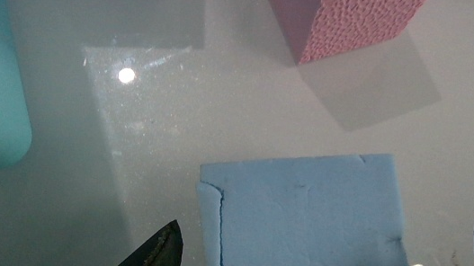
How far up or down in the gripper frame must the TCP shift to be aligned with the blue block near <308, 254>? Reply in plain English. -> Looks like 0.6 centimeters down.
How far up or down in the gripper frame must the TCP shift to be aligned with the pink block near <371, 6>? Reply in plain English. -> Looks like 4.3 centimeters up.
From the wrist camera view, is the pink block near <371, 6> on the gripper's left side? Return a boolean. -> false
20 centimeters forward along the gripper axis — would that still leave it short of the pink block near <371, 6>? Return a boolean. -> false
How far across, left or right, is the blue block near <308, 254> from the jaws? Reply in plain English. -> From here, 0.3 centimeters left.
